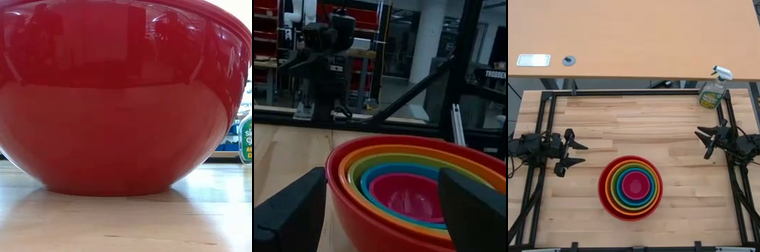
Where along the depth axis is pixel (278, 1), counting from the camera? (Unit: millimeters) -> 3411mm
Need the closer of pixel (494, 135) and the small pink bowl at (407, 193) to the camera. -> the small pink bowl at (407, 193)
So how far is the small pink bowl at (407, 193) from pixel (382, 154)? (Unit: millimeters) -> 67mm
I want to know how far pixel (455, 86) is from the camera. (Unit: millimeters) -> 767mm
